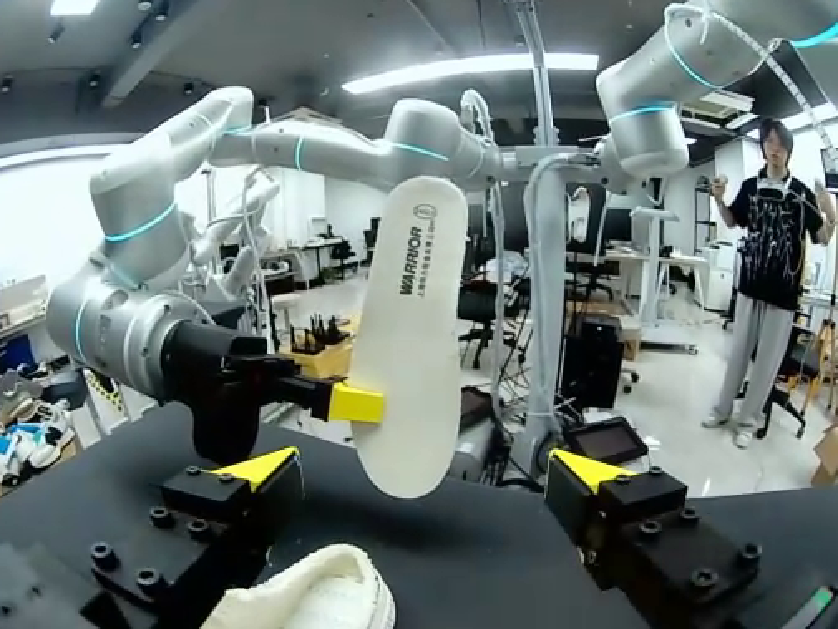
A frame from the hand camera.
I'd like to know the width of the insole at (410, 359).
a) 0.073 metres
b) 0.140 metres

a

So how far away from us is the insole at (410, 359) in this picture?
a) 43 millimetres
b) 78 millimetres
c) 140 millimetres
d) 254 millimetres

d

